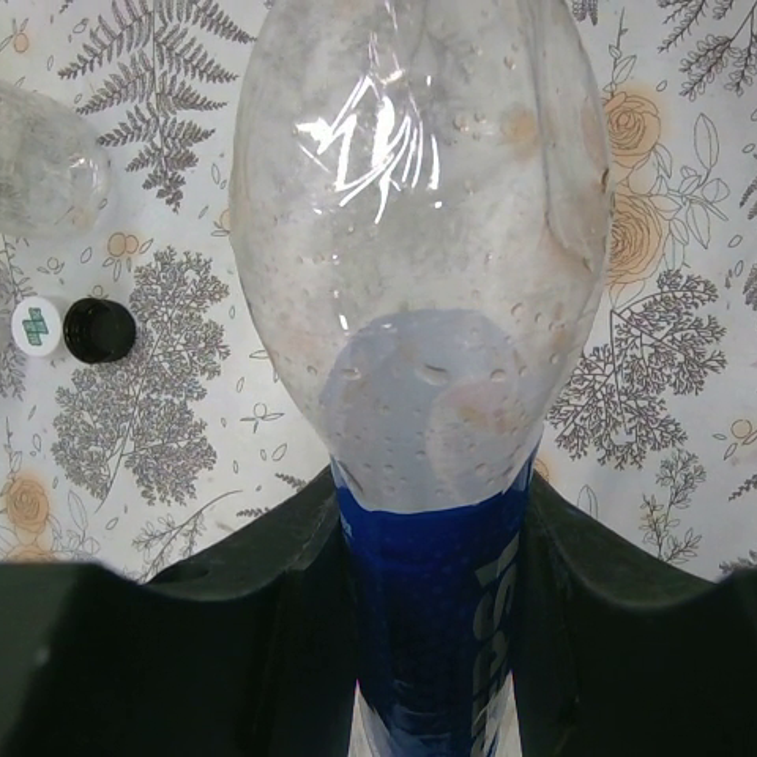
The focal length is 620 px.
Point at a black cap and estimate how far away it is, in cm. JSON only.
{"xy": [98, 330], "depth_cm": 29.0}
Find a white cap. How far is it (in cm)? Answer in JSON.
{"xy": [35, 316], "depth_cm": 28.7}
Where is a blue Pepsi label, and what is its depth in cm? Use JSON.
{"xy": [434, 574], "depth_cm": 8.8}
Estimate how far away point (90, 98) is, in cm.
28.6
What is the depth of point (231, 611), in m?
0.05
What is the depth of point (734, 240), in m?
0.23
